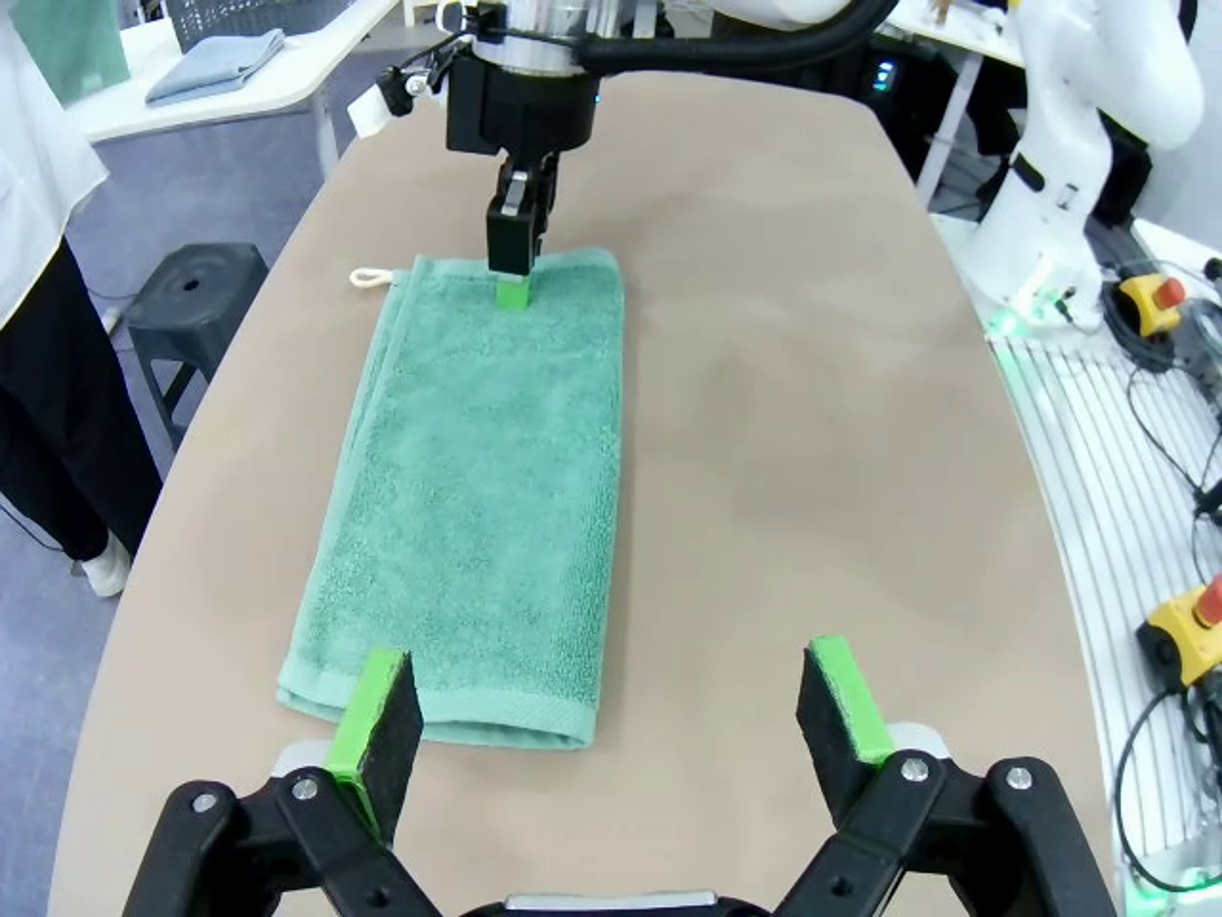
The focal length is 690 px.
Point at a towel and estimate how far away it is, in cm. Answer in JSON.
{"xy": [487, 518], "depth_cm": 39.1}
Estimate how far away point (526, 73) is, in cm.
35.5
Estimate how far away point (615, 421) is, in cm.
42.7
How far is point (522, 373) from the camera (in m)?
0.452
